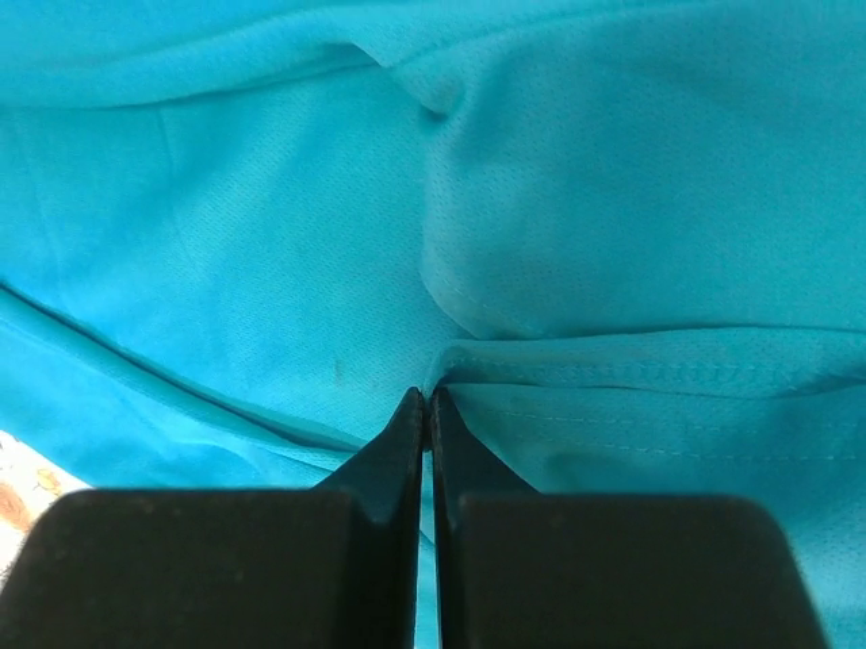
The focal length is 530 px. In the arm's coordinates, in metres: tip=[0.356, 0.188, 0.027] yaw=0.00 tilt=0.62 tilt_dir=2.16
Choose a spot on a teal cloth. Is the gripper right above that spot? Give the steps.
Teal cloth: at (636, 365)
Going straight down, the gripper lands at: (440, 385)
Gap right in the picture ~ 0.053 m
Gap up in the picture ~ 0.020 m
Picture right, in the arm's axes = (cos(yaw), sin(yaw)) = (cos(0.00), sin(0.00)) = (1.000, 0.000)
Picture up, in the arm's axes = (-sin(yaw), cos(yaw)) = (0.000, 1.000)
Move = gap right * picture right + gap up * picture up = 0.053 * (1.000, 0.000) + 0.020 * (0.000, 1.000) = (0.053, 0.020) m
New position = tip + move = (0.356, 0.188) + (0.053, 0.020) = (0.409, 0.208) m
Distance to move = sqrt(0.053**2 + 0.020**2) = 0.057 m
Lined up (within 0.02 m)? 0.057 >= 0.02, so no
